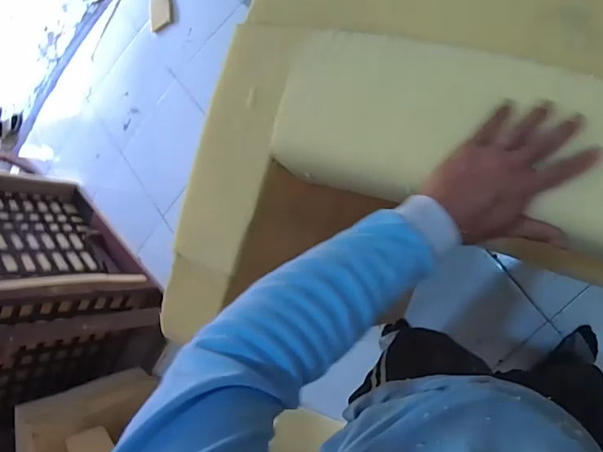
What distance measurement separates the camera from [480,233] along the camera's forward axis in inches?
18.03

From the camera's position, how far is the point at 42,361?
1.592m

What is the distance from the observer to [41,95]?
2588 millimetres

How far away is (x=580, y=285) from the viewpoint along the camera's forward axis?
3.952ft

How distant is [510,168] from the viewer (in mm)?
421

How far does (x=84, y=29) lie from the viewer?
2.448m

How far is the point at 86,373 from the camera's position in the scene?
1855mm

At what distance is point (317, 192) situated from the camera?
0.773 metres

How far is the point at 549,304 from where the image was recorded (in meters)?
1.238
